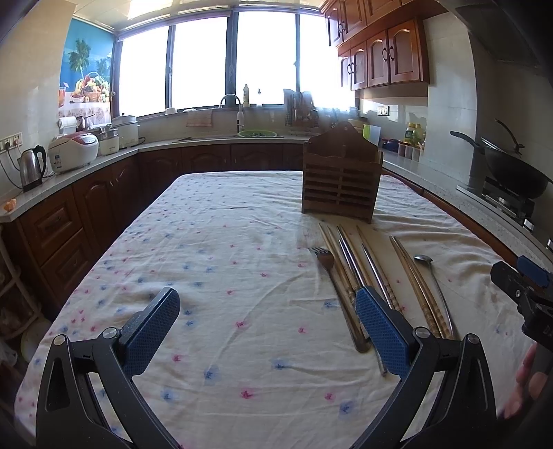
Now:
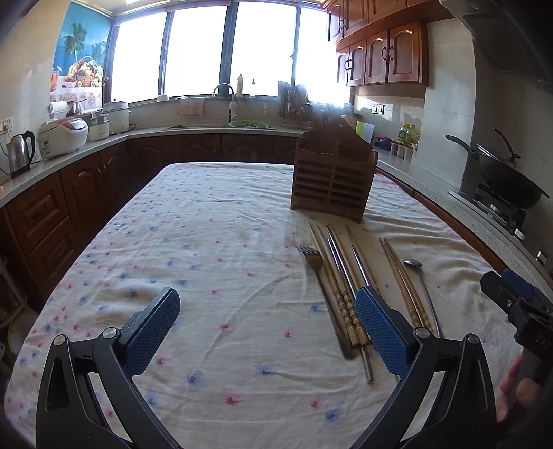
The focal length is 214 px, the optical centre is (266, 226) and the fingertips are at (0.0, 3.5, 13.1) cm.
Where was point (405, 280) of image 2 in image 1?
[416, 276]
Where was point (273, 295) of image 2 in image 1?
[286, 293]
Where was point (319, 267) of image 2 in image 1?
[330, 266]
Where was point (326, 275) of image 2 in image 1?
[337, 273]
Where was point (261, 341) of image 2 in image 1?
[275, 337]
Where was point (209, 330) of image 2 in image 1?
[225, 327]
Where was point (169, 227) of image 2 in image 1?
[184, 234]
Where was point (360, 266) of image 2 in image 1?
[371, 264]
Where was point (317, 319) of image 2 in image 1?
[330, 315]
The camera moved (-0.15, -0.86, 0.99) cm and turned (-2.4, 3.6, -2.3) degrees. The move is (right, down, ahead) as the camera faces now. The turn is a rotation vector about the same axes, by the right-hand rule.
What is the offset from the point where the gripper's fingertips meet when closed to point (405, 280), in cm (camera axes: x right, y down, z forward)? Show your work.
Match in image 1: (416, 276)
Lens distortion: too large to triangulate
Depth by eye: about 23.7 cm
Right of the camera: about 18.8 cm
Down from the camera: about 7.3 cm
From the fingertips = (right, down, depth) - fingertips = (18.8, 7.3, 23.7) - (0.0, 3.5, 13.1) = (18.8, 3.8, 10.6) cm
Between the fingers? no
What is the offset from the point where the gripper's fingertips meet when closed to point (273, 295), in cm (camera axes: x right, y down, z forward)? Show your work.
Match in image 1: (286, 293)
Lens distortion: small
Without the rotation = (286, 293) rotated by (2.4, -3.6, 2.3) degrees = (270, 284)
Shift in y = 284 - 295 = -11 px
Pixels from centre = 284 - 226 = 58 px
Depth = (focal length * move down - pixels from centre * move ahead) / shift = (214 * (-0.86) - 58 * 0.99) / (-11) = (-184.04 - 57.42) / (-11) = -241.46 / (-11) = 22.0 cm
Right of the camera: about 0.8 cm
Down from the camera: about 7.2 cm
From the fingertips = (right, down, depth) - fingertips = (0.8, 7.2, 22.0) - (0.0, 3.5, 13.1) = (0.8, 3.7, 8.9) cm
Between the fingers? no
